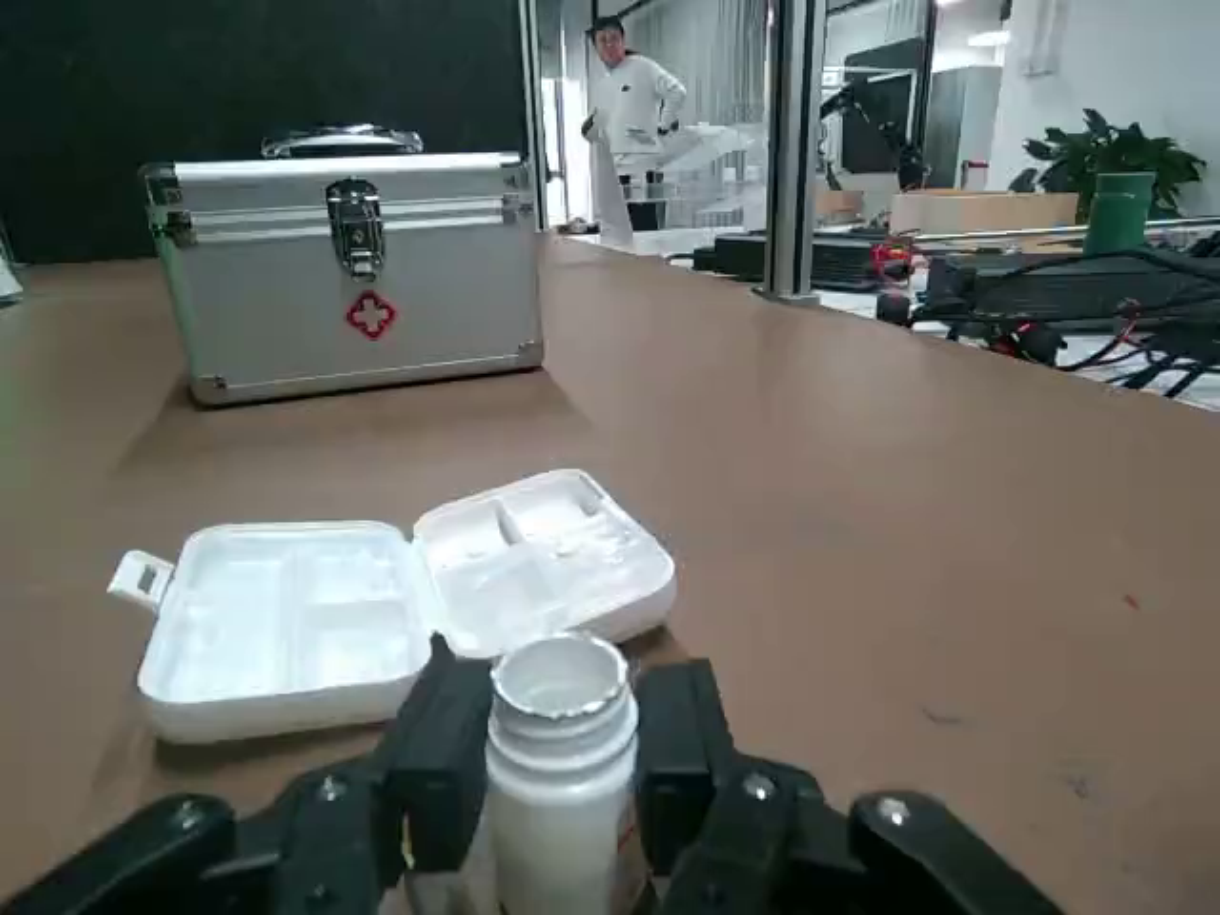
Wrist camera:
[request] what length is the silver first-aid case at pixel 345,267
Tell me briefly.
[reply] Somewhere around 9.5in.
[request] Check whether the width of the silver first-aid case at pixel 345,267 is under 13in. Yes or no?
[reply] Yes.
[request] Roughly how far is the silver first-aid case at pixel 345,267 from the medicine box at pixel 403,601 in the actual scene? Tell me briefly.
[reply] About 12.9in.
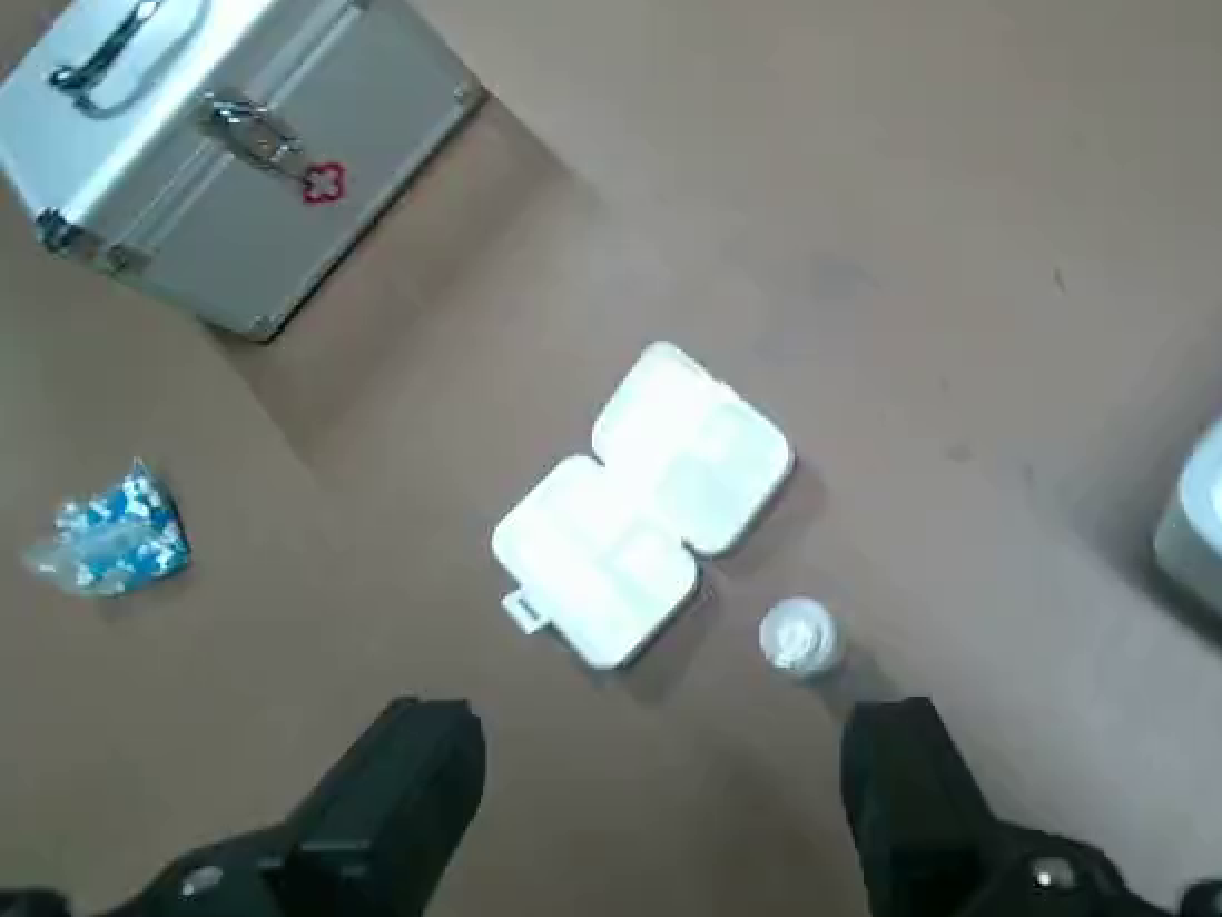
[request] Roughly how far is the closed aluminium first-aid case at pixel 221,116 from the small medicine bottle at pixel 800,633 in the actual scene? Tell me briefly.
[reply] About 17.2in.
